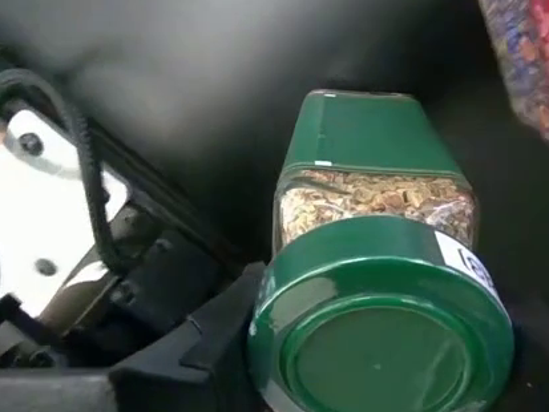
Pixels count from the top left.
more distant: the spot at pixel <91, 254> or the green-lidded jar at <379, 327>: The spot at pixel <91, 254>
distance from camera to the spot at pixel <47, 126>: 17.5 cm
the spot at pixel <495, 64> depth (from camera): 15.0 cm
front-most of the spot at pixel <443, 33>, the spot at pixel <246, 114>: The spot at pixel <443, 33>
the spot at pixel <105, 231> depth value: 15.4 cm
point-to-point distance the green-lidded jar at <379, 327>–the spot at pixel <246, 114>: 13.0 cm
